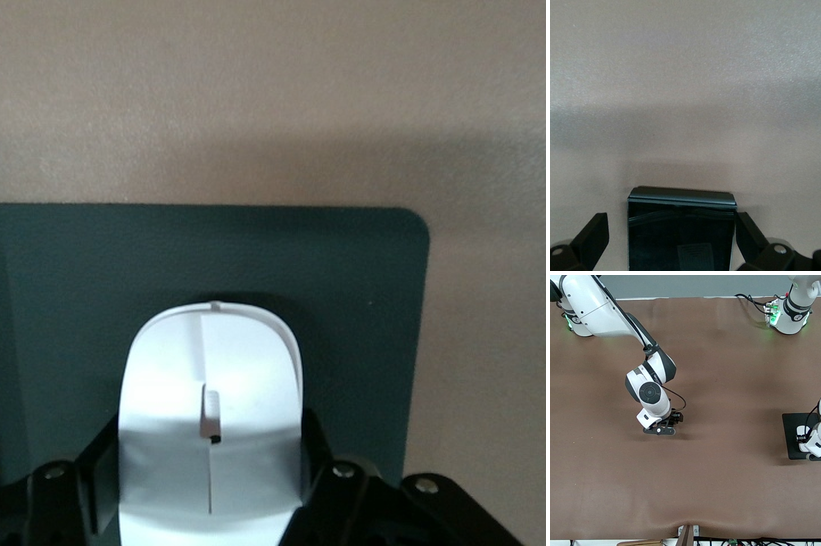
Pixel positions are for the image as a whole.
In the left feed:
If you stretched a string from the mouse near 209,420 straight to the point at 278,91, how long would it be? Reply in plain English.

Roughly 10.5 cm in a straight line.

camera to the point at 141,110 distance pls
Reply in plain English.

It's about 13.8 cm away.

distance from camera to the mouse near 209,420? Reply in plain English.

Its depth is about 13.5 cm.

